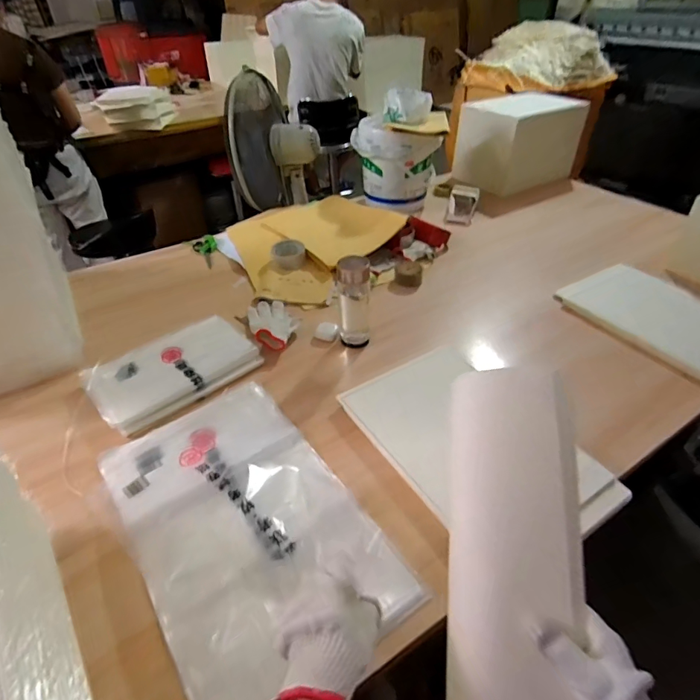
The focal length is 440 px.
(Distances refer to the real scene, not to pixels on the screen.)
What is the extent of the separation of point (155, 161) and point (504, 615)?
258.7cm

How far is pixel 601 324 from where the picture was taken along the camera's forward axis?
0.954 meters

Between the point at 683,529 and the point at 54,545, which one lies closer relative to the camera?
the point at 54,545

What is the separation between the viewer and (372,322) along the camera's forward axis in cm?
109.3

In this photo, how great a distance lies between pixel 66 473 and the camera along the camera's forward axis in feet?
2.351

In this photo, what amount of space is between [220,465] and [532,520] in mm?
478

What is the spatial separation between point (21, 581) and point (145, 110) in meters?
2.463

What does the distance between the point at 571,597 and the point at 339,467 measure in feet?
1.368

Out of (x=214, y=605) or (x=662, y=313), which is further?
(x=662, y=313)

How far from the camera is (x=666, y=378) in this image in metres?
0.851

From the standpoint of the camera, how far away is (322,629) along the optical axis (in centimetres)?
38.2

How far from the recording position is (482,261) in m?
1.043

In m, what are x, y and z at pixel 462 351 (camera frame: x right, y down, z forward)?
(0.271, 0.005, 1.076)

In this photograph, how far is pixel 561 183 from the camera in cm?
155.4

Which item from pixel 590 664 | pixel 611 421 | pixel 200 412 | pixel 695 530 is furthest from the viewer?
pixel 695 530

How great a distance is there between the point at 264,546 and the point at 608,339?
79.2 cm

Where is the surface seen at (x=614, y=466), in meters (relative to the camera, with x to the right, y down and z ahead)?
(0.557, 0.245, 0.934)

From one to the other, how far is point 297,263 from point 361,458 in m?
0.614

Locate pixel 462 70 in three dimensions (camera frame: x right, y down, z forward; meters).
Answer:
(0.559, -1.386, 2.202)

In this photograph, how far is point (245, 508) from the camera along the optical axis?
0.630m

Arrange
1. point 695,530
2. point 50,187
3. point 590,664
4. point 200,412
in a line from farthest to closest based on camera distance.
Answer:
point 50,187 > point 695,530 > point 200,412 > point 590,664

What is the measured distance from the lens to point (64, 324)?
0.848m

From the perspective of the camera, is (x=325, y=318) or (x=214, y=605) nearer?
(x=214, y=605)
